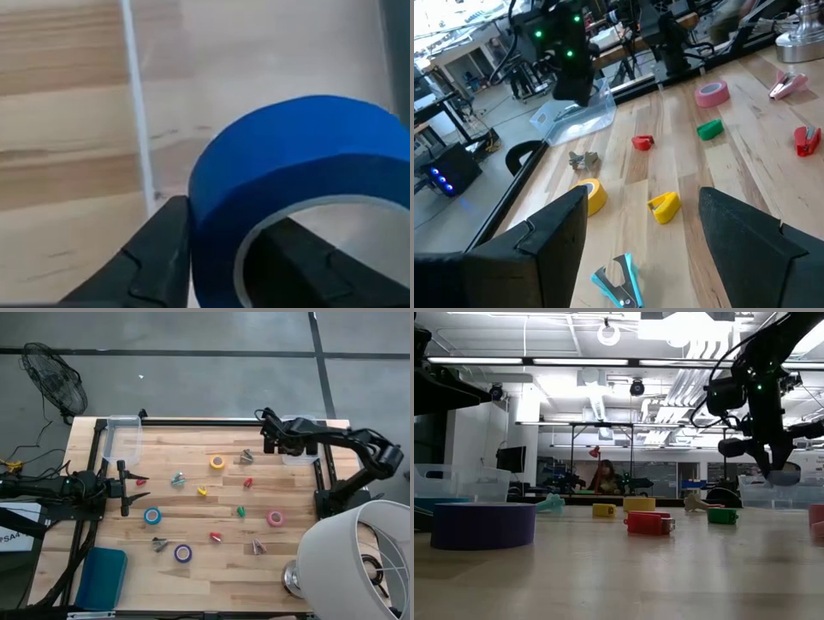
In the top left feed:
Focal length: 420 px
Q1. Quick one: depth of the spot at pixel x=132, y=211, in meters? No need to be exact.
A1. Depth: 0.17 meters.

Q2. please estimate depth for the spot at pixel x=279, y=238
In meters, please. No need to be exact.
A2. It's roughly 0.08 meters from the lens.

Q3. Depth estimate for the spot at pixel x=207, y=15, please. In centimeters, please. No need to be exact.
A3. Maybe 18 centimeters.

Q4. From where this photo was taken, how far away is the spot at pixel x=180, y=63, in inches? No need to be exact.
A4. It's 7 inches away.

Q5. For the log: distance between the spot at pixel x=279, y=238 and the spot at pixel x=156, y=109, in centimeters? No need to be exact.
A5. About 11 centimeters apart.

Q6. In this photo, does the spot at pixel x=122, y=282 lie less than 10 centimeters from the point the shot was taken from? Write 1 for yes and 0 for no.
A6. 1

